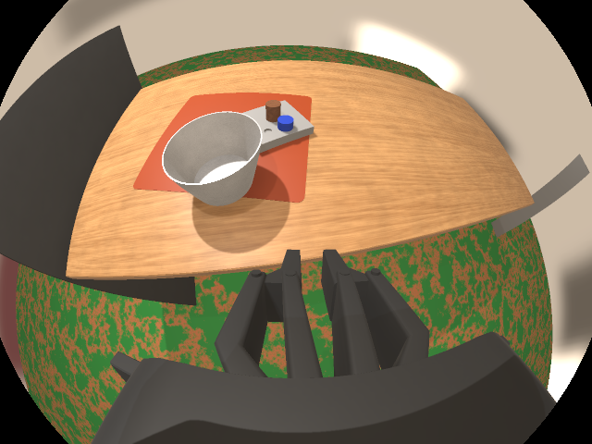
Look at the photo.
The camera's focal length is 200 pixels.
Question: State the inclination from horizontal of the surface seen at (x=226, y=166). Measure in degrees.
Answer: 0 degrees

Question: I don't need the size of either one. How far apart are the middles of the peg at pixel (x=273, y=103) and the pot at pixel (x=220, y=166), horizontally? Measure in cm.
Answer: 19.2 centimetres

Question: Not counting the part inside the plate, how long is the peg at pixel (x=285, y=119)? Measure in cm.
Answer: 2.2 centimetres

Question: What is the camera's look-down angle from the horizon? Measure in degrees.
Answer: 65 degrees

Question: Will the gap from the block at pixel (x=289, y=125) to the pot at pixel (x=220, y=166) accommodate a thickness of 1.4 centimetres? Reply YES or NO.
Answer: YES

